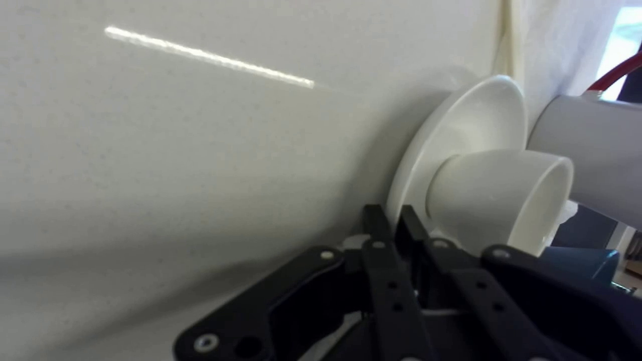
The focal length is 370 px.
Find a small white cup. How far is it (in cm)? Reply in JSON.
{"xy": [500, 188], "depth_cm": 15.4}
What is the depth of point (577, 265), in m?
0.292
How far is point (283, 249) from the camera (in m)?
0.147
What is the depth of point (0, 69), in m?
0.077
